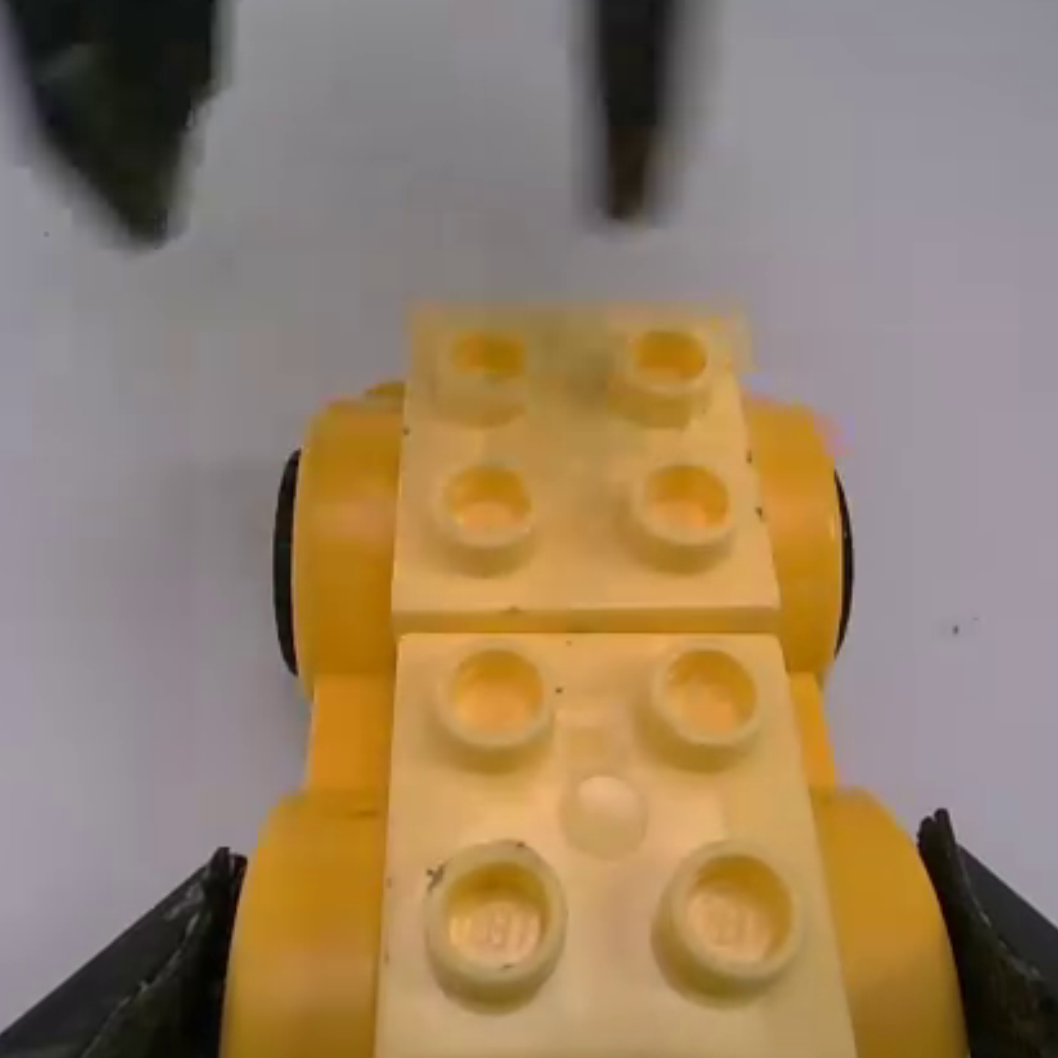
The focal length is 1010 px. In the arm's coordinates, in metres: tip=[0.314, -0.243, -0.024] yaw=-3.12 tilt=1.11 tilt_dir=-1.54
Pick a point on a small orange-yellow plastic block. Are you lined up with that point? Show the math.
Small orange-yellow plastic block: at (608, 982)
Spot straight below the gripper: (552, 912)
Offset right in the image ≈ 0.005 m
Offset up in the image ≈ -0.012 m
Image right, in the arm's axes = (cos(yaw), sin(yaw)) = (cos(-3.12), sin(-3.12)) = (-1.000, -0.022)
Image up, in the arm's axes = (-sin(yaw), cos(yaw)) = (0.022, -1.000)
Move = offset right × image right + offset up × image up = 0.005 × (-1.000, -0.022) + (-0.012) × (0.022, -1.000) = (-0.005, 0.012) m
Goal = tip + move = (0.314, -0.243) + (-0.005, 0.012) = (0.309, -0.231) m
Length of the move = √((-0.005)² + 0.012²) = 0.013 m
Lined up (within 0.02 m)? 0.013 < 0.02, so yes
